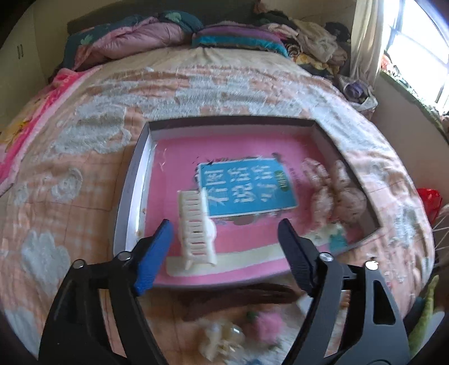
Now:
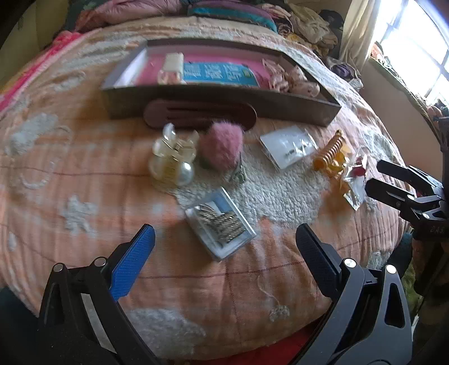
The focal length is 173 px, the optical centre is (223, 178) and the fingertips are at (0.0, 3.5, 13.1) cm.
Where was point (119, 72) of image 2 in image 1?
[126, 211]
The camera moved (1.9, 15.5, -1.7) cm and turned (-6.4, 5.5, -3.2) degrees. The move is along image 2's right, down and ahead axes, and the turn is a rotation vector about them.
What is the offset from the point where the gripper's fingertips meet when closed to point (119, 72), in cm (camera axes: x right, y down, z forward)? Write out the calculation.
Same point in image 1: (126, 211)
Lens distortion: too large to triangulate
Estimated depth ≈ 16.5 cm
Right of the camera ≈ -13.8 cm
Down from the camera ≈ -14.1 cm
Offset = (right, down, depth) - fingertips = (-13.8, -14.1, 16.5) - (0.0, 3.5, 13.1) = (-13.8, -17.6, 3.4) cm
Would closing now pinch that exact spot? no
